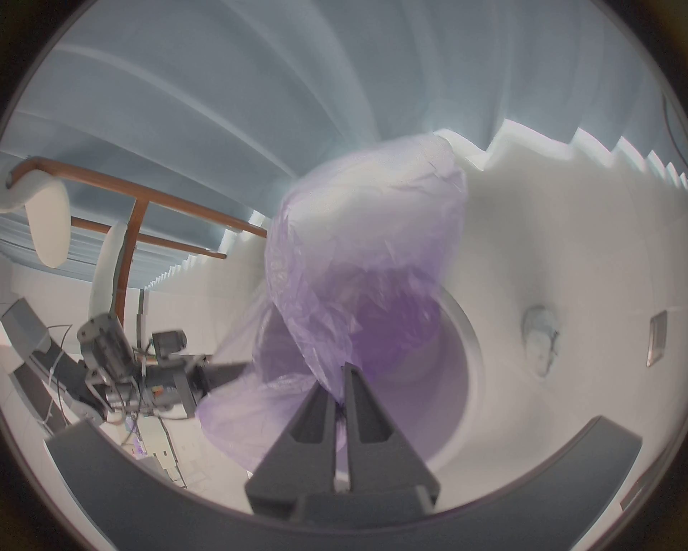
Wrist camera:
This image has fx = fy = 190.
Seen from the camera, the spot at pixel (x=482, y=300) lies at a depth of 0.290 m.
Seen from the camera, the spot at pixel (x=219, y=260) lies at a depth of 0.742 m.
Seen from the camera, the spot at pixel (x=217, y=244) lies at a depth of 0.686 m.
